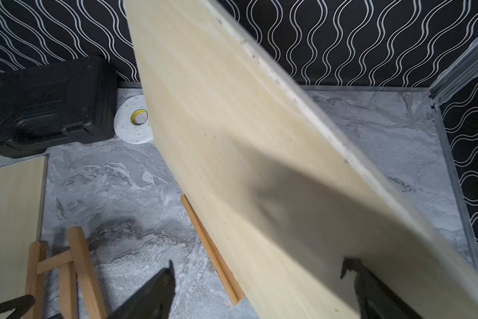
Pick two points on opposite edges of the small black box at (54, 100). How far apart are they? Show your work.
Physical span ≈ 17.9 cm
Opposite edges: (47, 65), (63, 144)
Span in pixels = √((63 - 47)² + (144 - 65)²) = 81 px
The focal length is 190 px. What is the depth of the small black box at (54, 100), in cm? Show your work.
Distance = focal length × physical span / span in pixels = 190 × 17.9 / 81 = 42.0 cm
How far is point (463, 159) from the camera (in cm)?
41.5
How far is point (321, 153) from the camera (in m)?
0.085
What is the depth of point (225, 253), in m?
0.302
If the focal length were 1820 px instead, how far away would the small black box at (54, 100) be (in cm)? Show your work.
Distance = focal length × physical span / span in pixels = 1820 × 17.9 / 81 = 402.2 cm
